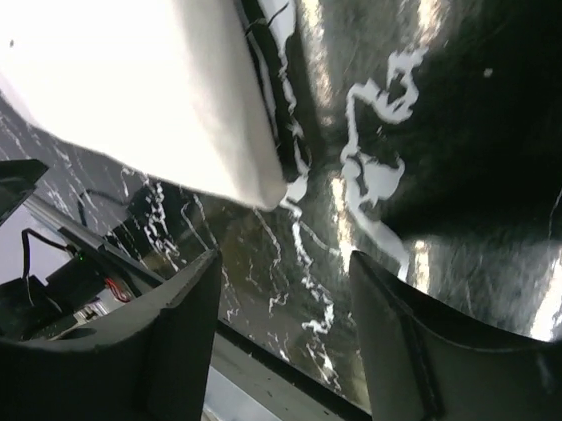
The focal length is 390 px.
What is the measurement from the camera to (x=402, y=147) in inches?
4.52

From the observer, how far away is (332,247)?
0.557ft

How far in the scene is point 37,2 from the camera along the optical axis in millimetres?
162

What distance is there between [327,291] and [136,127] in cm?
11.7

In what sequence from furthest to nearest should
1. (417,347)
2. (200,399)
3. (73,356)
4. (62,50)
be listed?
(62,50)
(200,399)
(417,347)
(73,356)

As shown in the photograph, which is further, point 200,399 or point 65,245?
point 65,245

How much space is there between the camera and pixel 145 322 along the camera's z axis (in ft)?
0.267

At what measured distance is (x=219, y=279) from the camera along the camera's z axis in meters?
0.148

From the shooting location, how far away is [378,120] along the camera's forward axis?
115mm

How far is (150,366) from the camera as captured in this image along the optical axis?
0.247 ft

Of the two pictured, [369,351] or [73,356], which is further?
[369,351]

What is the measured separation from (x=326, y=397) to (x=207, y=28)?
11.26 inches

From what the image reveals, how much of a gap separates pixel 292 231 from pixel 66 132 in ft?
0.489

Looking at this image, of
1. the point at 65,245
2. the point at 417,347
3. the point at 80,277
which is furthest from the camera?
the point at 65,245

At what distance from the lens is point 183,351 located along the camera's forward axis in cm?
9.8

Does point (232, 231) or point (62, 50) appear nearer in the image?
point (62, 50)

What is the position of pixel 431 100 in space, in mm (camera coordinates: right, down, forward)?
(39, -29, 100)

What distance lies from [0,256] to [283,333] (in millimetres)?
717

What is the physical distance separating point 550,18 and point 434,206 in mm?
59

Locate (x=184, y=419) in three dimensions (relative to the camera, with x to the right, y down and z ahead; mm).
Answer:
(-24, 53, 99)

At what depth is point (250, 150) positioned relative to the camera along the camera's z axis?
13.3 centimetres

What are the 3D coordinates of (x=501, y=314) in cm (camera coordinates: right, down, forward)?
(7.4, 3.5, 12.9)

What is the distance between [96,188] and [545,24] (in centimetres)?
35.5
